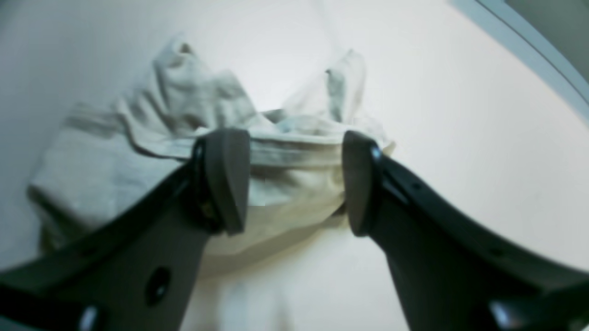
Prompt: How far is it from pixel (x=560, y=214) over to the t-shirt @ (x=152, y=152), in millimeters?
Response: 427 mm

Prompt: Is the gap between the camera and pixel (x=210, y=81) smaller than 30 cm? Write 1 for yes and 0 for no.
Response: 1

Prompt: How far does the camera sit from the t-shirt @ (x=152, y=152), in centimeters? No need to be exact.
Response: 19 cm

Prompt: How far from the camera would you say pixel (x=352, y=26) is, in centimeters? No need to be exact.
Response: 33 cm

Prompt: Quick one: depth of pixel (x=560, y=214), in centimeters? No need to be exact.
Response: 29 cm

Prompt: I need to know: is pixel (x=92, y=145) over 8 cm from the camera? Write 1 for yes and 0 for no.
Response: 1

